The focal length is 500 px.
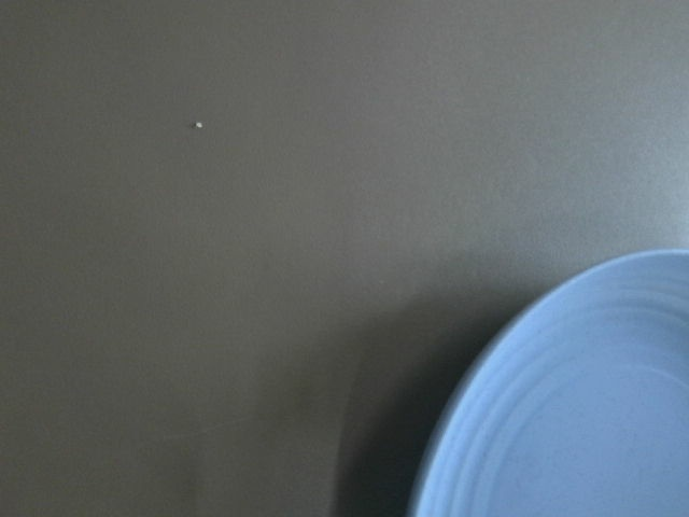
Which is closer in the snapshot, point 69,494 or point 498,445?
point 69,494

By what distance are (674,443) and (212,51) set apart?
0.786 ft

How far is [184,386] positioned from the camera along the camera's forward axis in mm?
159

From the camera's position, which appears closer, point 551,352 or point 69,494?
point 69,494

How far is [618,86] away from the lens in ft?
0.728

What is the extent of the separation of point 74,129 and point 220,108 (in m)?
0.045

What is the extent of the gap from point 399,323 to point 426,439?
43mm

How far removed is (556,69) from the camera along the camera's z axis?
0.212m

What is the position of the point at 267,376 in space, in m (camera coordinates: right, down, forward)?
(-0.026, 0.038, 0.167)

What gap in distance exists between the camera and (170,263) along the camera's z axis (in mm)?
161

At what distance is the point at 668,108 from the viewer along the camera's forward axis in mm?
230

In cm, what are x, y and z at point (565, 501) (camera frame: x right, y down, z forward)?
(8.5, 9.2, 19.2)

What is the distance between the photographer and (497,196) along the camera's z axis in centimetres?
19.9

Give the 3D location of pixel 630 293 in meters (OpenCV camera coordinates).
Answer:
(0.111, 0.012, 0.194)

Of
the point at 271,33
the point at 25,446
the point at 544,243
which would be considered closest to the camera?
the point at 25,446

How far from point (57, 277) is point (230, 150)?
0.219 feet

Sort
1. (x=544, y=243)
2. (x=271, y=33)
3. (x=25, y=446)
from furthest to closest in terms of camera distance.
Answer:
(x=544, y=243), (x=271, y=33), (x=25, y=446)

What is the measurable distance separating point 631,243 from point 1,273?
0.776ft

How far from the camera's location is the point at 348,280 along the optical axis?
178 mm

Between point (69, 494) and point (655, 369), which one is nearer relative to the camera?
point (69, 494)

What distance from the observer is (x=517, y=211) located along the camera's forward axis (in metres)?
0.201

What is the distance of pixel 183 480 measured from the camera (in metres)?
0.157
